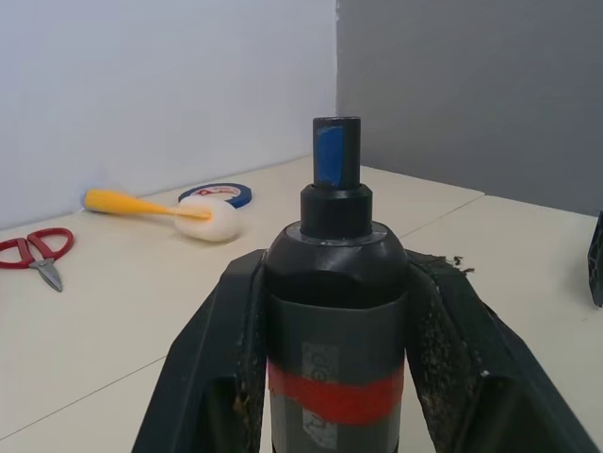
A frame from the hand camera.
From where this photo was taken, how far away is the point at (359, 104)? It's 80.8 cm away.
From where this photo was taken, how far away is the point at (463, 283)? It's 7.2 cm away.
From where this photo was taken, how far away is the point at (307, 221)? It's 8.2 cm away.
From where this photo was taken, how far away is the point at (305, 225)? It's 8.2 cm away.
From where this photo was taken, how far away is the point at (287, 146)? It's 79.4 cm away.
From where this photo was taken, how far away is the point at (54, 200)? It's 53.3 cm away.
